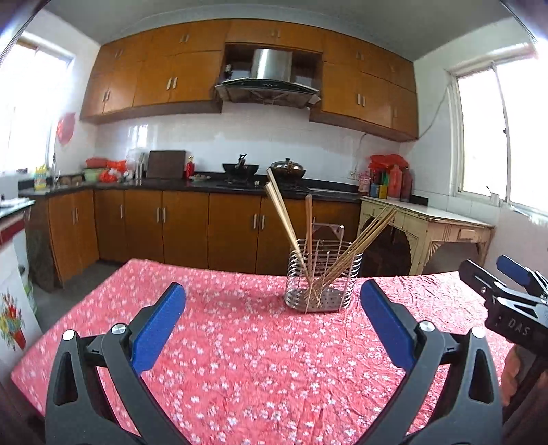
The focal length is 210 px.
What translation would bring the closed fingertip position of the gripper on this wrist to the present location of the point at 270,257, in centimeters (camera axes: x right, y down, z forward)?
(-2.7, 23.4, 148.7)

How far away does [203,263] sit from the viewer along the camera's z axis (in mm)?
1587

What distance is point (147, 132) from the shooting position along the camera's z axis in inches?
71.65

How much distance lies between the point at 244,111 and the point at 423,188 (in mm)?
1929

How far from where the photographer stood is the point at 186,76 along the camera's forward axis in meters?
1.399

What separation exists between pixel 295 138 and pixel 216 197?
3.380 ft

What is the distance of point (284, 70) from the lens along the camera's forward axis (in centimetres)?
152.6

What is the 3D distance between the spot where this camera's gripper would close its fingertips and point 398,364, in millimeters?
90

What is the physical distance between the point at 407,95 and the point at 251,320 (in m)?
2.410

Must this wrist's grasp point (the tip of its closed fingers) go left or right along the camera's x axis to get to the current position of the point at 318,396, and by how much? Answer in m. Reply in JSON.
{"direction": "right", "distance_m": 0.058}

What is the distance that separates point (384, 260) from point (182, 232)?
1.446 m

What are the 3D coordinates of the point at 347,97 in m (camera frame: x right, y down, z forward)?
(0.650, -1.107, 1.557)

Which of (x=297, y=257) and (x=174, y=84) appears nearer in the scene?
(x=297, y=257)

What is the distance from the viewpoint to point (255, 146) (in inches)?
77.04

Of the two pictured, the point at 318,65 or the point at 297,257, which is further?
the point at 318,65

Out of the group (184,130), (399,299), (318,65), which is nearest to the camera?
(399,299)

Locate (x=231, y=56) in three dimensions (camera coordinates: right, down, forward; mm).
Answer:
(-427, -1662, 1603)

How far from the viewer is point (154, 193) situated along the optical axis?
1420 mm

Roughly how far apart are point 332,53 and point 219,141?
141.1 centimetres

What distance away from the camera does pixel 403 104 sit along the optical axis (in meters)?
1.602

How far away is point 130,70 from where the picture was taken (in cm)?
129.7

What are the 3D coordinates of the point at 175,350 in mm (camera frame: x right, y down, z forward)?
(-149, 193, 252)

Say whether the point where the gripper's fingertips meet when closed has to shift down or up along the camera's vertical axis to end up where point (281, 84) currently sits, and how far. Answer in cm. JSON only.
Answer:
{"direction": "up", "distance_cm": 114.0}

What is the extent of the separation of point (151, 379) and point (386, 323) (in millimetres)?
287

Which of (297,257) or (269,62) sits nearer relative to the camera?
(297,257)

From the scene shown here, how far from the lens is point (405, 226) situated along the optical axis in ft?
3.192

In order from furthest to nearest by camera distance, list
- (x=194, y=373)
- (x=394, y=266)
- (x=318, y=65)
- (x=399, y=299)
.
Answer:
1. (x=318, y=65)
2. (x=394, y=266)
3. (x=399, y=299)
4. (x=194, y=373)
